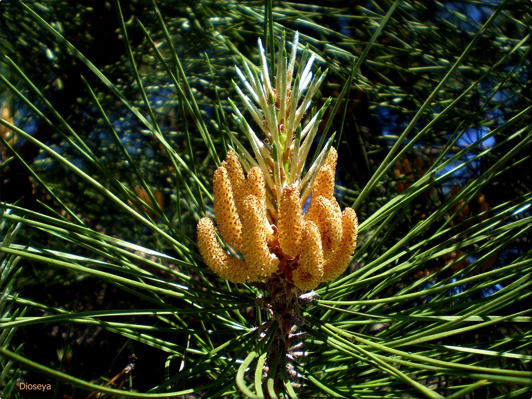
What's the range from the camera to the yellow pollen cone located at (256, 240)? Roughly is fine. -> 10 inches
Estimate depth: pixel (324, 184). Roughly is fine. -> 10 inches
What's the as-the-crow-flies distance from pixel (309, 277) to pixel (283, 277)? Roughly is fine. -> 1 inch
